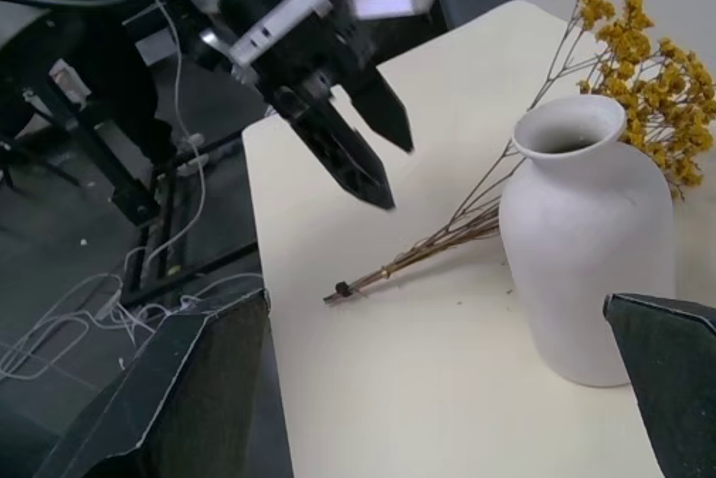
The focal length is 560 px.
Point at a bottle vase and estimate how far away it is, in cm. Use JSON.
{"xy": [582, 254], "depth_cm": 24.0}
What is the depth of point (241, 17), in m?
0.292
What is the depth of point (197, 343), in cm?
7.2
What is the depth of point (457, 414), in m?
0.313
